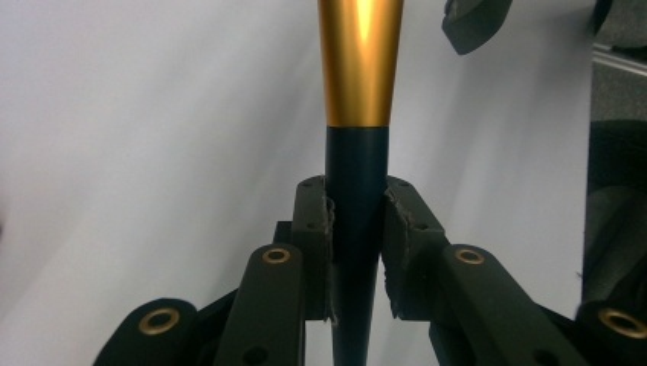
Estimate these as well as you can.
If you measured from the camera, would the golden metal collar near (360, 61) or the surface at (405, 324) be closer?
The golden metal collar near (360, 61)
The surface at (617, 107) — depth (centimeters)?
101.5 centimeters
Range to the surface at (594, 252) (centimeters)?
26.7 centimeters
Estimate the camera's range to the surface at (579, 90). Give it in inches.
8.9 inches
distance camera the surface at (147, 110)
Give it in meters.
0.217 meters
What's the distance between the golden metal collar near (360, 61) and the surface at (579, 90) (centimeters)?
22.5 centimeters
